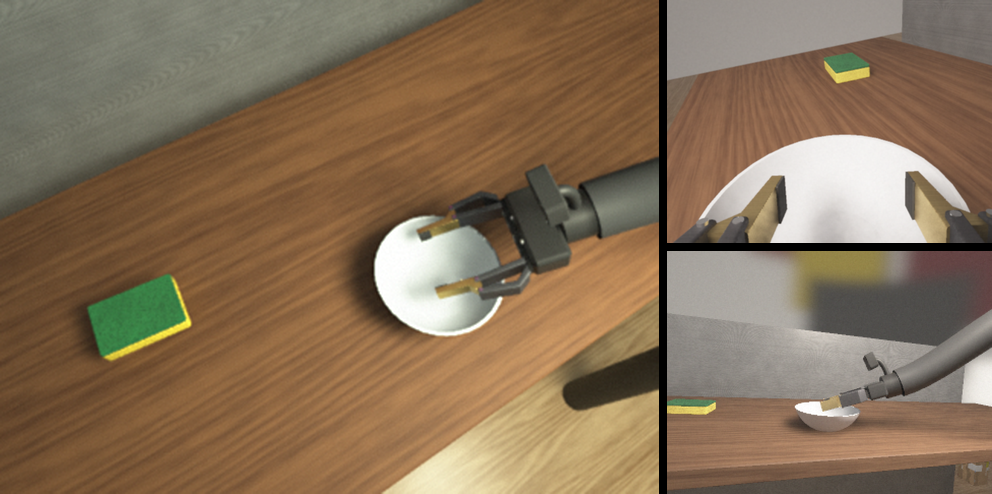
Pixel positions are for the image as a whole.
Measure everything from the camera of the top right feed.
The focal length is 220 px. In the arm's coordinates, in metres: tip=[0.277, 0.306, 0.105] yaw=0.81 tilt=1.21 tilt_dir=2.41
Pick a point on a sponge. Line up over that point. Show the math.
Sponge: at (847, 67)
Where the gripper would land, going straight down: (851, 235)
Offset right in the image ≈ 0.011 m
Offset up in the image ≈ 0.329 m
Image right, in the arm's axes = (cos(yaw), sin(yaw)) = (cos(0.81), sin(0.81)) = (0.689, 0.724)
Image up, in the arm's axes = (-sin(yaw), cos(yaw)) = (-0.724, 0.689)
Move = offset right × image right + offset up × image up = 0.011 × (0.689, 0.724) + 0.329 × (-0.724, 0.689) = (-0.231, 0.235) m
New position = tip + move = (0.277, 0.306) + (-0.231, 0.235) = (0.046, 0.541) m
Distance to move = √((-0.231)² + 0.235²) = 0.330 m
Lined up already (within 0.02 m)? 0.330 ≥ 0.02, so no
